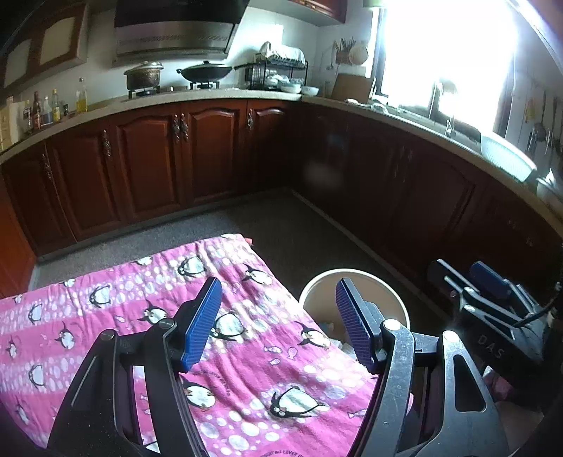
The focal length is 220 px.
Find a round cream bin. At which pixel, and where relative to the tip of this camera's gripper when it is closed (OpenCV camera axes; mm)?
(397, 299), offset (296, 137, 334)

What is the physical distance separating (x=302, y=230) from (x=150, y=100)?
119.5 cm

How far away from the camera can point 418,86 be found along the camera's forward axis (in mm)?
1099

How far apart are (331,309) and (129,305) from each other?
0.514 meters

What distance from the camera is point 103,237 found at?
1.026 m

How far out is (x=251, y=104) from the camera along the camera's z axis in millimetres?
1155

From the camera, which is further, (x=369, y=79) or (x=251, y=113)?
(x=369, y=79)

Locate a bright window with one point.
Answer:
(447, 56)

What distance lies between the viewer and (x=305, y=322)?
0.313 m

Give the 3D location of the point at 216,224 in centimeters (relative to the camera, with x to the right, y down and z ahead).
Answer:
(-40.1, -4.1, 136.3)

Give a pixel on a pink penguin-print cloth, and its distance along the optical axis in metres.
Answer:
(147,316), 0.276 metres

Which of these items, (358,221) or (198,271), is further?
(358,221)

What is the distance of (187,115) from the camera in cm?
98.3

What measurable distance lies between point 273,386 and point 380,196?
3.532ft

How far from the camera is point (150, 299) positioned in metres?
0.302

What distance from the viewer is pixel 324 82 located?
1.673 meters

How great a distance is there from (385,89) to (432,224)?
124.4 centimetres

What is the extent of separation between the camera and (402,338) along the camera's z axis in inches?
2.58

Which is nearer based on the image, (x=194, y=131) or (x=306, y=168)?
(x=194, y=131)

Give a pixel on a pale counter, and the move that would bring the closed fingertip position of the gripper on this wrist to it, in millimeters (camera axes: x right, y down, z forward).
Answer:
[211,97], offset (-372, -767, 859)

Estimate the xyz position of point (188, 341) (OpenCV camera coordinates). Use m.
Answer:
(-0.035, 0.043, 0.071)
